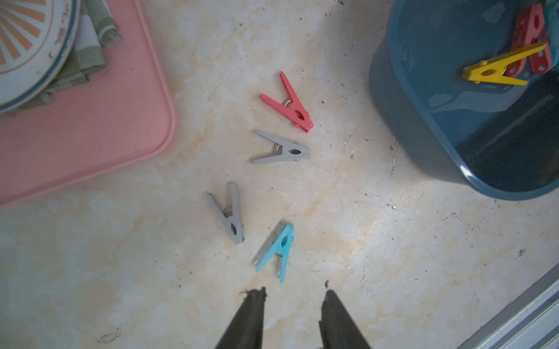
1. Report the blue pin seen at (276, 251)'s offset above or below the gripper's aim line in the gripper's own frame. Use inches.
The up/down offset of the blue pin seen at (276, 251) from the tool axis, in the gripper's own frame, is 2 in down.
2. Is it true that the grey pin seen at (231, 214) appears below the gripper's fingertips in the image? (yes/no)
No.
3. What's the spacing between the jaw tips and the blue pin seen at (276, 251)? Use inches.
I'd put it at 4 in.
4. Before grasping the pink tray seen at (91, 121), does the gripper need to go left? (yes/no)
yes
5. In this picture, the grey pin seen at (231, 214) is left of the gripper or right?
Easy: left.
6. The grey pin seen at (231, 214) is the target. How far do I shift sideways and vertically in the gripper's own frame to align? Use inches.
In the tool frame, pointing the fingers straight at the grey pin seen at (231, 214) calls for a shift of 2 in to the left and 1 in down.
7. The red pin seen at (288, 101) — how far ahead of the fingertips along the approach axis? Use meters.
I'd say 0.14 m.
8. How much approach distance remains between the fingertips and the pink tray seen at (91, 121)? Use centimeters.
Close to 13 cm.
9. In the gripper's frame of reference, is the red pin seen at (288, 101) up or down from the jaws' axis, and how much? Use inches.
The TCP, moving up or down in gripper coordinates to center on the red pin seen at (288, 101), needs to go 3 in up.
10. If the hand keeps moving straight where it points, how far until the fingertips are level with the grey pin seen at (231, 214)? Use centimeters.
Close to 10 cm.
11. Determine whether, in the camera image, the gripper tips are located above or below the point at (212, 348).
In the camera image, the gripper tips are above the point at (212, 348).
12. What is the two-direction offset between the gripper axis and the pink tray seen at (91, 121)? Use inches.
Shift 7 in to the left and 2 in up.
